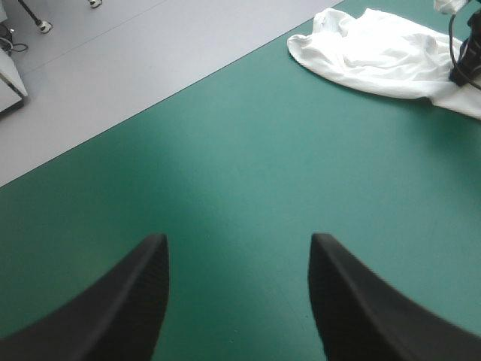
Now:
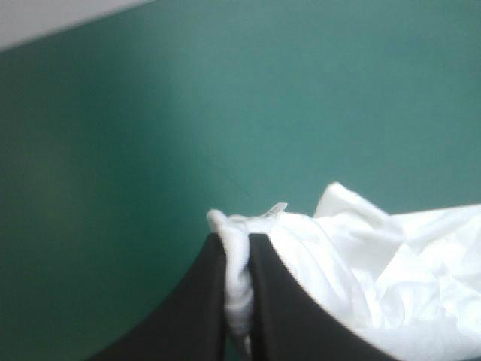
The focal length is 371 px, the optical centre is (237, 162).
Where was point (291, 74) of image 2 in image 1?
[258, 124]
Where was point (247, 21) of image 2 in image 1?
[220, 93]
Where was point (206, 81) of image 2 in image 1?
[194, 143]
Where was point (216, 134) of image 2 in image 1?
[206, 181]
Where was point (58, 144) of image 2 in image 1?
[87, 213]
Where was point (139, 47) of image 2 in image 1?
[141, 129]
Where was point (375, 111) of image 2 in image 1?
[328, 139]
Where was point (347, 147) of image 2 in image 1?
[310, 171]
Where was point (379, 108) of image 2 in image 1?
[331, 136]
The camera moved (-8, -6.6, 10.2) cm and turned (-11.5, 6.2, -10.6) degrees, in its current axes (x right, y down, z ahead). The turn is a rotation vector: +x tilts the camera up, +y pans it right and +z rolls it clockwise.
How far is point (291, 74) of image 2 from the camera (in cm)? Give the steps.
In image 1: (258, 124)
Lens distortion: small
Without the rotation = (258, 124) rotated by (11.5, -6.2, 10.6) degrees = (232, 48)
Disparity in x = 232 - 291 = -59 px
Pixels from centre = 232 - 237 = -5 px
Depth = (focal length * move right - pixels from centre * move ahead) / disparity = (371 * (-8) - (-5) * 10.2) / (-59) = (-2968 - (-51)) / (-59) = -2917 / (-59) = 49.4 cm
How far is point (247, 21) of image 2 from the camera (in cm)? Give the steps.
In image 1: (220, 93)
Lens distortion: small
Without the rotation = (220, 93) rotated by (11.5, -6.2, 10.6) degrees = (198, 5)
Disparity in x = 198 - 247 = -49 px
Pixels from centre = 198 - 237 = -39 px
Depth = (focal length * move right - pixels from centre * move ahead) / disparity = (371 * (-8) - (-39) * 10.2) / (-49) = (-2968 - (-397.8)) / (-49) = -2570.2 / (-49) = 52.5 cm
